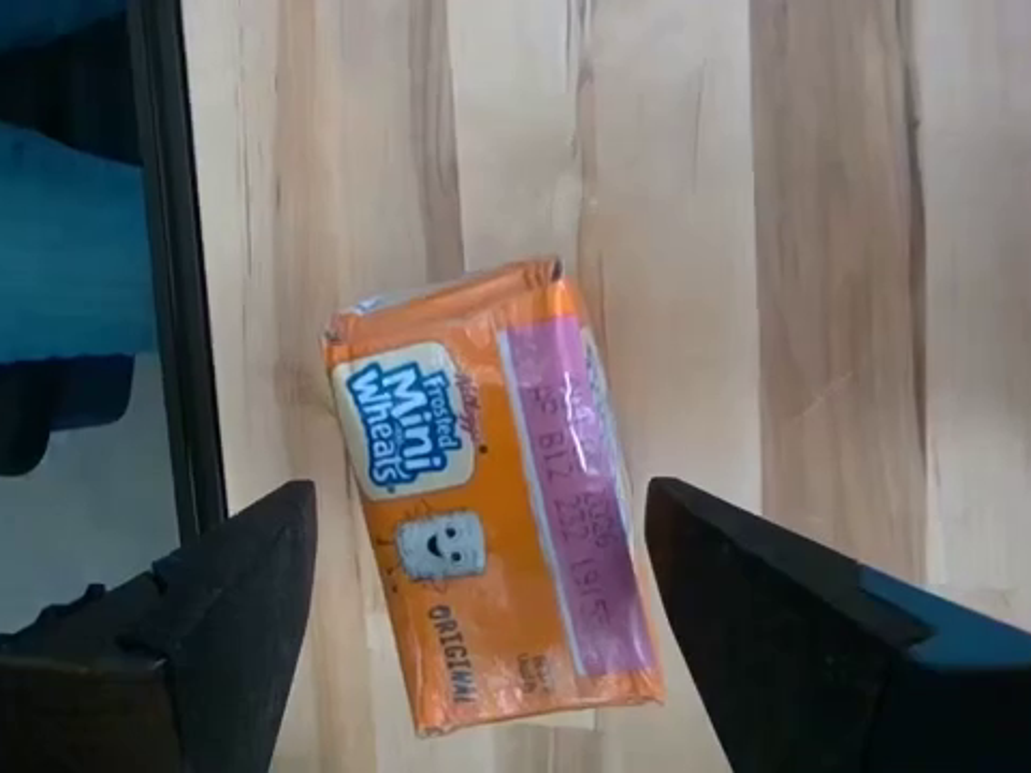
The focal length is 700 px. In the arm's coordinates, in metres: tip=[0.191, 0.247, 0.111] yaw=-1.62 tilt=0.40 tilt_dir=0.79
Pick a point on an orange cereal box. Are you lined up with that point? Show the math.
Orange cereal box: pixel (465, 366)
Where the gripper would land: (490, 506)
Offset right in the image ≈ -0.004 m
Offset up in the image ≈ 0.022 m
Image right, in the arm's axes = (cos(yaw), sin(yaw)) = (cos(-1.62), sin(-1.62)) = (-0.049, -0.999)
Image up, in the arm's axes = (-sin(yaw), cos(yaw)) = (0.999, -0.049)
Move = offset right · image right + offset up · image up = -0.004 · (-0.049, -0.999) + 0.022 · (0.999, -0.049) = (0.022, 0.003) m
New position = tip + move = (0.191, 0.247) + (0.022, 0.003) = (0.213, 0.250) m
Length of the move = √(0.022² + 0.003²) = 0.022 m
Lined up (within 0.02 m)? 0.022 ≥ 0.02, so no
